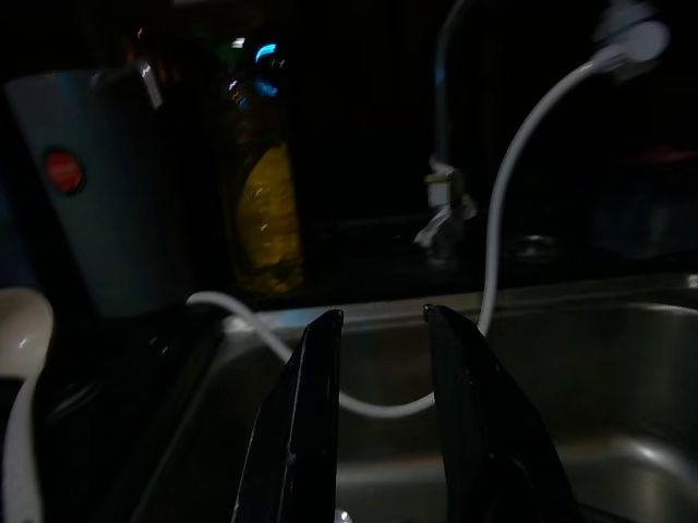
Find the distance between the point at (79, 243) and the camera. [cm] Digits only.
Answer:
42.4
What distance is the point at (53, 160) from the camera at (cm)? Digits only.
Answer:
39.3
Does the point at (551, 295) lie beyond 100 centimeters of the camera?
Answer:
nope
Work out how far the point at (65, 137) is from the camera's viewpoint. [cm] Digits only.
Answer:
38.7
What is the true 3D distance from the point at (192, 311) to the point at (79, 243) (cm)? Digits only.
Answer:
12.6
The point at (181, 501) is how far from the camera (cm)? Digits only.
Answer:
30.6
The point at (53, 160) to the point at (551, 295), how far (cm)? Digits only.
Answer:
49.5
